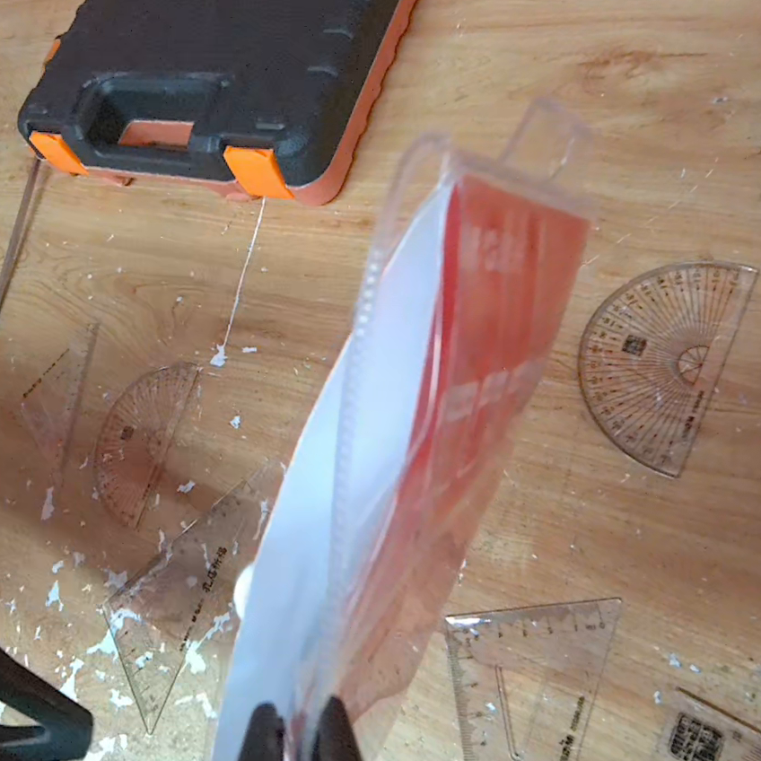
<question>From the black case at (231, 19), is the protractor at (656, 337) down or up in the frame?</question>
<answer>Down.</answer>
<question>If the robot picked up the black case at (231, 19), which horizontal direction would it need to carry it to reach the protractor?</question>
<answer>Right.</answer>
